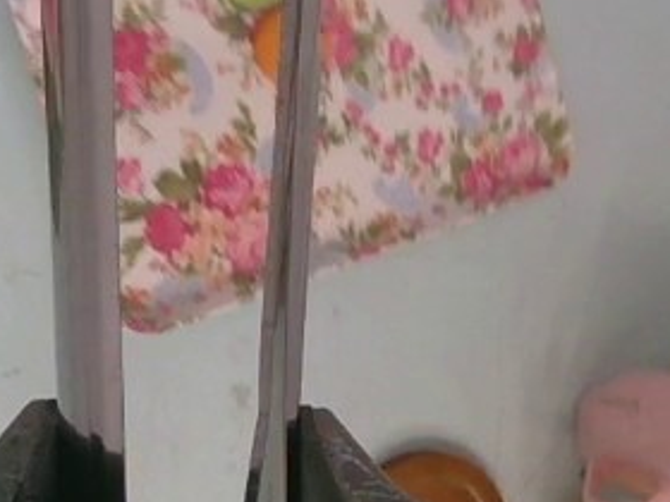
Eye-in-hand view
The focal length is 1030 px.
<question>does the spot at pixel (8, 5) sit closer to the lens than the tray at pixel (429, 137) does</question>
<answer>Yes.</answer>
<question>Range to the spot at pixel (503, 307)? No need to be exact. Tell me briefly.</question>
<answer>The depth is 627 mm.</answer>
<question>The spot at pixel (632, 99) from the tray at pixel (429, 137), distance? No need to be exact. Tell me briefly.</question>
<answer>152 mm or so.</answer>
<question>In this picture, how far from the camera is the spot at pixel (125, 29)? No need to be exact. Tell me briefly.</question>
<answer>Estimated at 519 mm.</answer>
<question>Estimate depth: the spot at pixel (489, 340). No need to be exact. Tell me briefly.</question>
<answer>Roughly 622 mm.</answer>
<question>i need the depth for the spot at pixel (632, 99)
No need to be exact. Tell me briefly.</question>
<answer>The camera is 672 mm from the spot at pixel (632, 99).</answer>
